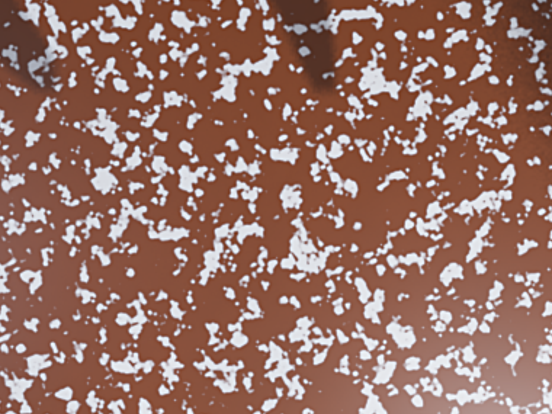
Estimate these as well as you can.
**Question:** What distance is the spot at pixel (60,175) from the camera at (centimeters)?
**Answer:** 25.8

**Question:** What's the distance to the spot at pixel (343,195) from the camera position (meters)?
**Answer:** 0.244

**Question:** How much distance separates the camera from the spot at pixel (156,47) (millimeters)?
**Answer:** 251

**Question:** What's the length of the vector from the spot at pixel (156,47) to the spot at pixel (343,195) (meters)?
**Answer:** 0.090

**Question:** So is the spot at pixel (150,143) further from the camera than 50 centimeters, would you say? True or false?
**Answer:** False

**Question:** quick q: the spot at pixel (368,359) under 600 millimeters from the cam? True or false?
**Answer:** True

